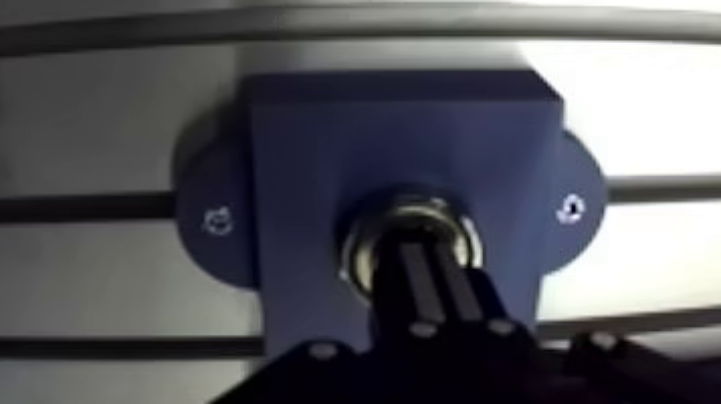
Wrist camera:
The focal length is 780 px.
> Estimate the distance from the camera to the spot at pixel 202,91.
19.7 cm
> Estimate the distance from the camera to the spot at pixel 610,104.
20.9 cm
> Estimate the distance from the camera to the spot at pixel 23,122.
19.5 cm
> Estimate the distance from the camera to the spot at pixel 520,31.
20.3 cm
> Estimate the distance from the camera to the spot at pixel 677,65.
20.5 cm
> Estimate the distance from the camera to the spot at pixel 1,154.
19.8 cm
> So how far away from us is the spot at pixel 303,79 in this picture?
19.0 cm
